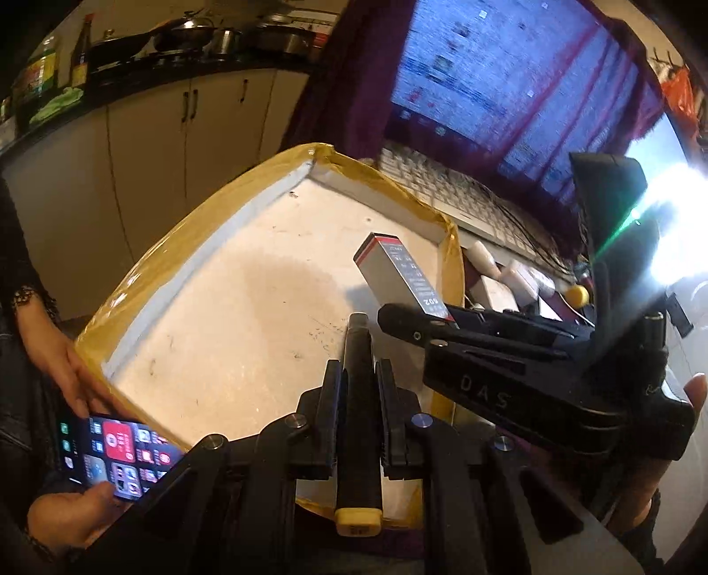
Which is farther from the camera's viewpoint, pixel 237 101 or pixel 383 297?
pixel 237 101

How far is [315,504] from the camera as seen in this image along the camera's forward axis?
102 mm

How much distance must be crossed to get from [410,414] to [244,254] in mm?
158

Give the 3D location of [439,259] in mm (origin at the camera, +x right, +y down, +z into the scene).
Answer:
(89, -41, 277)

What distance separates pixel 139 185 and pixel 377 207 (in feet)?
2.66

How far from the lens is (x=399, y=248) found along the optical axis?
0.17m

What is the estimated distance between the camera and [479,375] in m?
0.08

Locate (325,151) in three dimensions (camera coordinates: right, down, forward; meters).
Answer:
(-0.030, -0.146, 0.240)

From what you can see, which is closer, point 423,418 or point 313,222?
point 423,418

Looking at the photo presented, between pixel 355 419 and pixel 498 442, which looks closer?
pixel 498 442

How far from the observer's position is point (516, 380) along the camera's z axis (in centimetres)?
7.2

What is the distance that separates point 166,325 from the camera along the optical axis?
133 mm

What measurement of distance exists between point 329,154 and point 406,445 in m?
0.26

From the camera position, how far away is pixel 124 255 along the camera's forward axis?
2.164 feet

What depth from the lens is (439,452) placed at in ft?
0.20

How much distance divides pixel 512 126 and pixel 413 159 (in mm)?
167

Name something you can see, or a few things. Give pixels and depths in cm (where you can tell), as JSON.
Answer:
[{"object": "phone", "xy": [115, 450]}, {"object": "yellow cap", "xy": [359, 523], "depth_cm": 5.2}, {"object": "monitor", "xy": [508, 74]}, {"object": "box", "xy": [398, 274], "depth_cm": 15.8}]

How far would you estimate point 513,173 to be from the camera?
354 millimetres
